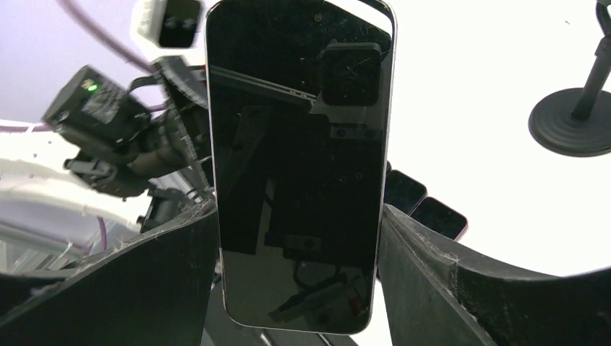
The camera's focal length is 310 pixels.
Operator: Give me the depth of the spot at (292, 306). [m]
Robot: 0.141
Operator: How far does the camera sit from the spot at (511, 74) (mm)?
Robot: 518
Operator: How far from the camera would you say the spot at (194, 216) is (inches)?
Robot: 4.7
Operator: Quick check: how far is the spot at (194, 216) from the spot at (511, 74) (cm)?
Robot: 58.8
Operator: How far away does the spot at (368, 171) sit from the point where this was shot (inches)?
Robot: 4.8
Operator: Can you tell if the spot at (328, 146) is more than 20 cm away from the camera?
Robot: no
